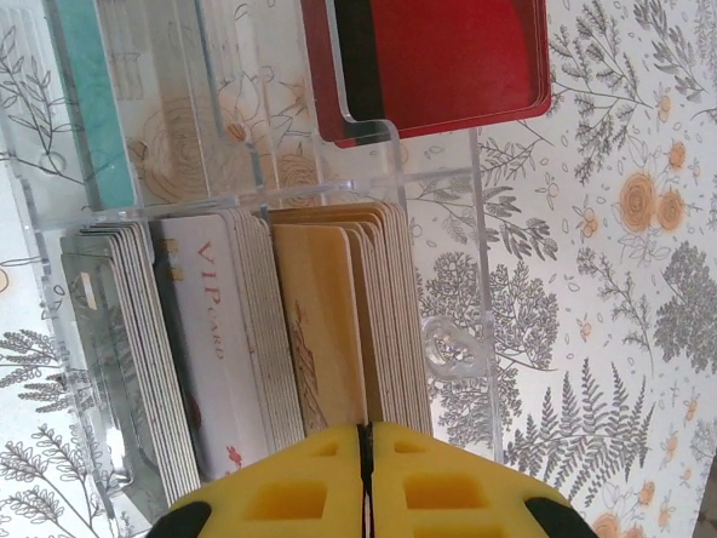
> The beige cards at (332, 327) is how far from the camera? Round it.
9 cm.
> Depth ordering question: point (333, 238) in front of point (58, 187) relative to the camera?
Yes.
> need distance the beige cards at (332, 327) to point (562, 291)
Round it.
23 cm.
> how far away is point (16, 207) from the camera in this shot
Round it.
15 cm.
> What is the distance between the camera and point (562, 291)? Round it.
28 cm.
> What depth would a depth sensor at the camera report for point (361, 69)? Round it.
11 cm.
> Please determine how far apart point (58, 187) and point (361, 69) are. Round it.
11 cm.
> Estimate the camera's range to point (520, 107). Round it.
10 cm.
